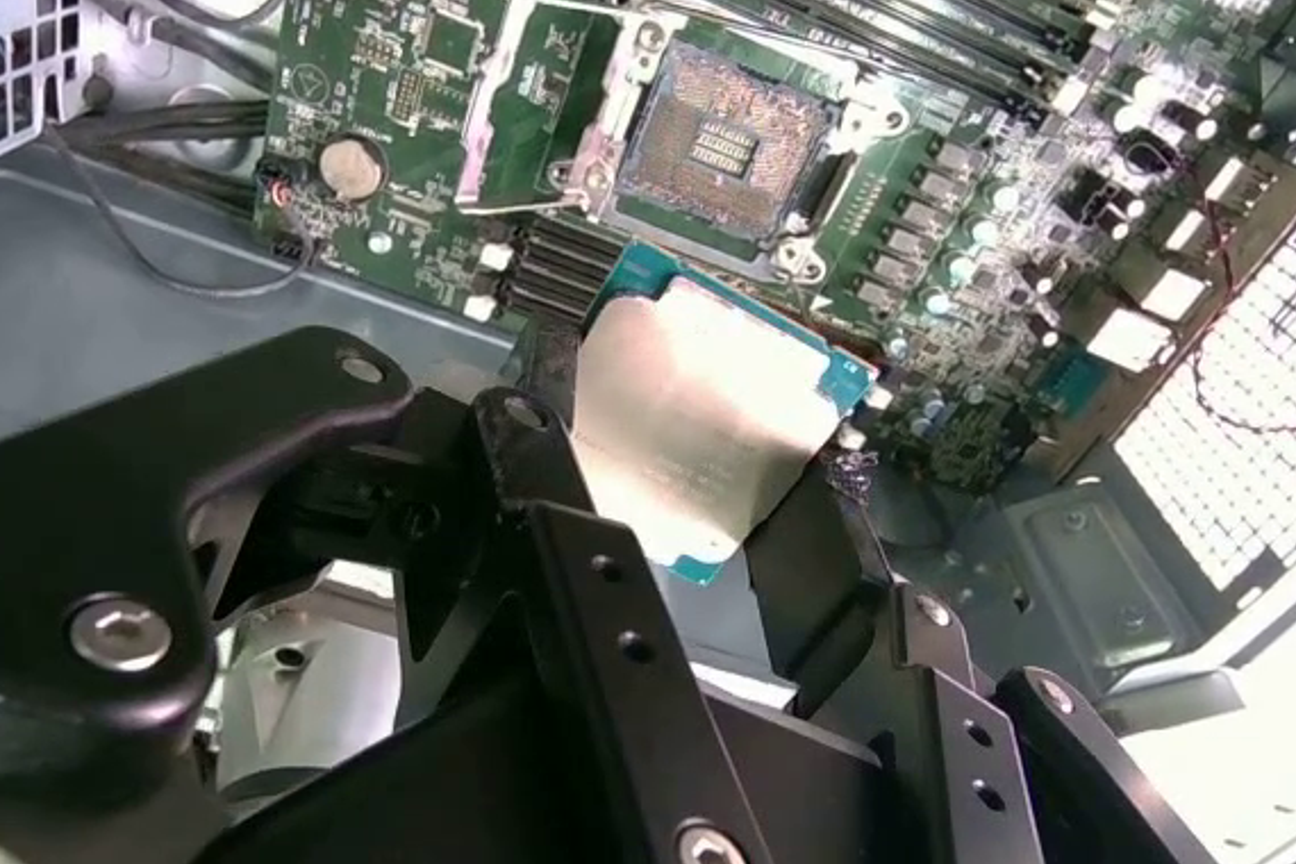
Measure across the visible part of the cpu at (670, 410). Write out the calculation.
Real size ~ 4.1 cm
Edge pixels: (576, 357), (795, 482)
Size in pixels = sqrt((795 - 576)**2 + (482 - 357)**2) = 252 px
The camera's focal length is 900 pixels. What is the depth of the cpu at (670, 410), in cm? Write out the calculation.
Distance = focal length * real size / size in pixels = 900 * 4.1 / 252 = 14.6 cm
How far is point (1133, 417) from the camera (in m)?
0.309
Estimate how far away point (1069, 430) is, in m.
0.333
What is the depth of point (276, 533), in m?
0.101
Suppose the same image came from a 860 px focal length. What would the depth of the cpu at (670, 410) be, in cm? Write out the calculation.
Distance = focal length * real size / size in pixels = 860 * 4.1 / 252 = 14.0 cm
